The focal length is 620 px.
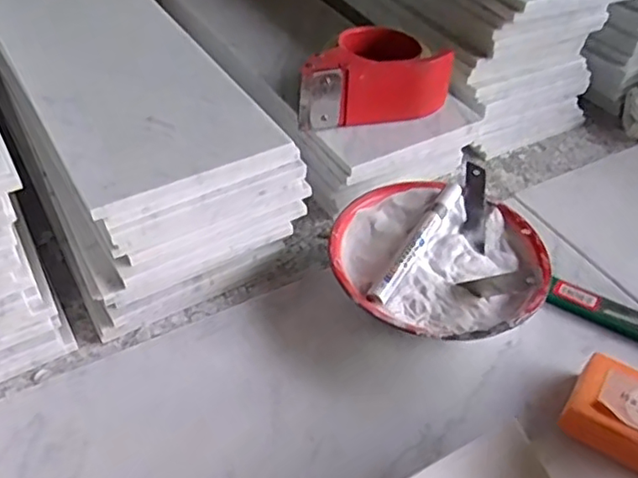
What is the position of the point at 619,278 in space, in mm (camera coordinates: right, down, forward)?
(258, 34, 532)

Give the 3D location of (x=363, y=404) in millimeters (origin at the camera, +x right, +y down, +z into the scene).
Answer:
(32, 121, 451)

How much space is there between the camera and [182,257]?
453 mm

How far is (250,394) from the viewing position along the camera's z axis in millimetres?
448

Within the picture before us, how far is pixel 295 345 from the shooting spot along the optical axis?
483mm

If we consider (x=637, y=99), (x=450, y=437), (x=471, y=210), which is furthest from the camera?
(x=637, y=99)

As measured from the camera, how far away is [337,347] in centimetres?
48.6

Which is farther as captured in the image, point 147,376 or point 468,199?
point 468,199

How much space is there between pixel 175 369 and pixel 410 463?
0.592 ft

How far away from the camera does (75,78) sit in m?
0.52

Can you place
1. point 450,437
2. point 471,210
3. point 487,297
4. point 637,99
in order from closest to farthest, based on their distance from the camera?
point 450,437
point 487,297
point 471,210
point 637,99

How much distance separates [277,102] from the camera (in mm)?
614

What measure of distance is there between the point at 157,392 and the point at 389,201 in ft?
0.81

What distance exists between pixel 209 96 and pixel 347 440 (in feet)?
0.95

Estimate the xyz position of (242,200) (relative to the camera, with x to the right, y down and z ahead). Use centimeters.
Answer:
(-5.8, -2.9, 46.3)

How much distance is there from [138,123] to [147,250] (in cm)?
10.4

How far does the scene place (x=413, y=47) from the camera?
23.55 inches

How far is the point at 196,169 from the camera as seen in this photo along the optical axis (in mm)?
437

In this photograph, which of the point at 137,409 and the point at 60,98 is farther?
the point at 60,98

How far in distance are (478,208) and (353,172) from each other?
112mm

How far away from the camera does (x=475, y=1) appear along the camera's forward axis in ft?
1.95

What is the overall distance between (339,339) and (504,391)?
12.9 centimetres

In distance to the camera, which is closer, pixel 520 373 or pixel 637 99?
pixel 520 373
